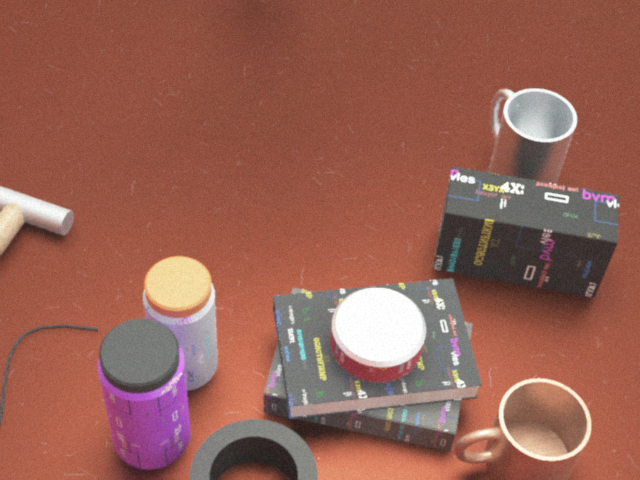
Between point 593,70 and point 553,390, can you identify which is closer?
point 553,390

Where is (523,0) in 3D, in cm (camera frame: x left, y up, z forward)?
(-25.9, 30.5, 143.1)

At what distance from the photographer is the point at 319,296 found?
106.6 cm

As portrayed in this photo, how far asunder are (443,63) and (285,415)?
0.516m

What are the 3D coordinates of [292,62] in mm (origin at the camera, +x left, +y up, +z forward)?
(33, 212, 1342)

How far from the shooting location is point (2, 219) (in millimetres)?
1146

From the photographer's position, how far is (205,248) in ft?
3.830

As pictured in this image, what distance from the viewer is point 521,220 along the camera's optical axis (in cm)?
109.0

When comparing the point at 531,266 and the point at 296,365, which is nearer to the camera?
the point at 296,365

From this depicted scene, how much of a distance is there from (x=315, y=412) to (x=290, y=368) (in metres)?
0.045

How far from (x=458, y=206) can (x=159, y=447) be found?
0.367 m

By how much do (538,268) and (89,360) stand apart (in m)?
0.452

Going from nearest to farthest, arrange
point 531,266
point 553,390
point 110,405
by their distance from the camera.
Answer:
point 110,405 → point 553,390 → point 531,266

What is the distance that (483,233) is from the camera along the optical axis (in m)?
1.105

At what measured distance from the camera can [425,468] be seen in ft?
3.369

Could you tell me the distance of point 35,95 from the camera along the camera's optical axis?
128.9 cm

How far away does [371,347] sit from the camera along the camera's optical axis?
99.3cm

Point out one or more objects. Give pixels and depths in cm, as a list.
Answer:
- jar (185, 313): 96.1 cm
- mug (534, 428): 105.3 cm
